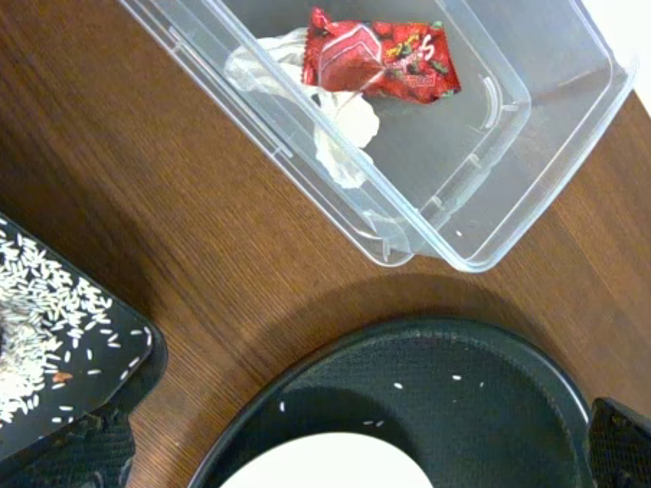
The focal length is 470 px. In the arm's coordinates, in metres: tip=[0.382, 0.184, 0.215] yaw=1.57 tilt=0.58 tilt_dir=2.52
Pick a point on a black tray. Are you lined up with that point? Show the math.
Black tray: at (110, 390)
Spot straight below the gripper: (239, 313)
Error right in the image ≈ -0.075 m
Error up in the image ≈ -0.042 m
Image right, in the arm's axes = (cos(yaw), sin(yaw)) = (cos(1.57), sin(1.57)) = (0.001, 1.000)
Image up, in the arm's axes = (-sin(yaw), cos(yaw)) = (-1.000, 0.001)
Move = error right × image right + error up × image up = -0.075 × (0.001, 1.000) + (-0.042) × (-1.000, 0.001) = (0.042, -0.075) m
New position = tip + move = (0.382, 0.184) + (0.042, -0.075) = (0.424, 0.109) m
Distance to move = √(0.042² + (-0.075)²) = 0.086 m
Lined up (within 0.02 m)? 0.086 ≥ 0.02, so no
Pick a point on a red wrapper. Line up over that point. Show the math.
Red wrapper: at (379, 58)
Spot straight below the gripper: (239, 313)
Error right in the image ≈ 0.083 m
Error up in the image ≈ 0.166 m
Image right, in the arm's axes = (cos(yaw), sin(yaw)) = (cos(1.57), sin(1.57)) = (0.001, 1.000)
Image up, in the arm's axes = (-sin(yaw), cos(yaw)) = (-1.000, 0.001)
Move = error right × image right + error up × image up = 0.083 × (0.001, 1.000) + 0.166 × (-1.000, 0.001) = (-0.166, 0.083) m
New position = tip + move = (0.382, 0.184) + (-0.166, 0.083) = (0.216, 0.267) m
Distance to move = √((-0.166)² + 0.083²) = 0.186 m
Lined up already (within 0.02 m)? 0.186 ≥ 0.02, so no
